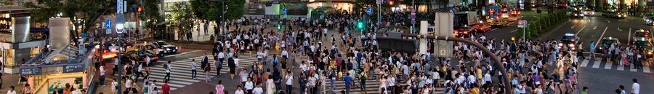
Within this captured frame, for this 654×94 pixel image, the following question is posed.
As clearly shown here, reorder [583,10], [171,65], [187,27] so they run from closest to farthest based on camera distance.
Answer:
[171,65], [187,27], [583,10]

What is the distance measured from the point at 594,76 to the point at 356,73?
10.7m

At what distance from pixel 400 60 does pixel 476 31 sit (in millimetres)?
24476

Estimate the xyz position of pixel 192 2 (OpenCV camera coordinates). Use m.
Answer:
(-9.71, -3.21, 40.28)

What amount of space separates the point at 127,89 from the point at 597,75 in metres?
20.1

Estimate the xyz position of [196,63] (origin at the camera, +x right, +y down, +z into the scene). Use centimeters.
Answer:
(-701, 86, 2989)

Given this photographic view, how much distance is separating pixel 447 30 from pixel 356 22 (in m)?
34.3

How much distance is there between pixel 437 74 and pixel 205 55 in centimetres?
982

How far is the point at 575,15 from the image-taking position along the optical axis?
71.6 meters

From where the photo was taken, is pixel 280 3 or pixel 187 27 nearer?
pixel 187 27

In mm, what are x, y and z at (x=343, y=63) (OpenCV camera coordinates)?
(725, 709, 24672)

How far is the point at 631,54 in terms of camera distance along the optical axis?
2783 cm

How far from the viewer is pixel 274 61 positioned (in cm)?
2414

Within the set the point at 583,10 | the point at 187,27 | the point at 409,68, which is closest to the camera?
the point at 409,68

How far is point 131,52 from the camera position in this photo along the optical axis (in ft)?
97.8

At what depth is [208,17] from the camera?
40.2 metres

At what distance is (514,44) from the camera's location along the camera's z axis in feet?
104

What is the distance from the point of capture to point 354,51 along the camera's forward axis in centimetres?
2753

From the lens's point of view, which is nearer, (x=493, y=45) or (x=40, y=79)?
(x=40, y=79)

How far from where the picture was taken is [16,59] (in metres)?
26.2

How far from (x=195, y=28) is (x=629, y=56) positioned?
126 feet

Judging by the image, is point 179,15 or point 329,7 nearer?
point 179,15

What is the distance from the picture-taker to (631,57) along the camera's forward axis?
27922 mm
